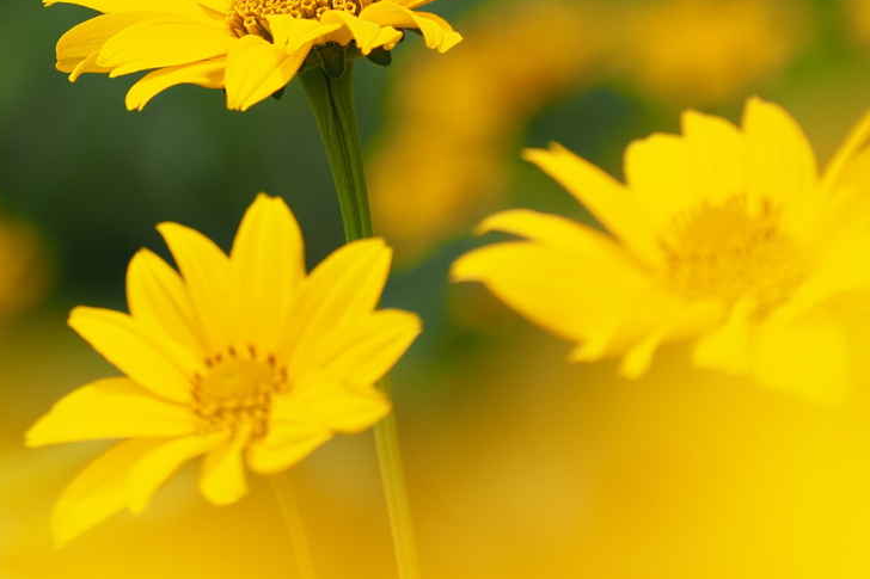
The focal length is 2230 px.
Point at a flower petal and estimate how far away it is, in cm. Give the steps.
Position in the image: (110, 414)
Edge pixels: (30, 429), (189, 410)
Apparent size = sqrt((189 - 30)^2 + (429 - 410)^2) = 160 px
True size: about 1.8 cm
Depth = focal length * true size / apparent size = 2230 * 1.8 / 160 = 25.1 cm
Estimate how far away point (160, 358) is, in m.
0.26
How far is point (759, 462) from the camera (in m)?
0.26
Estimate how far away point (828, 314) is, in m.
0.24
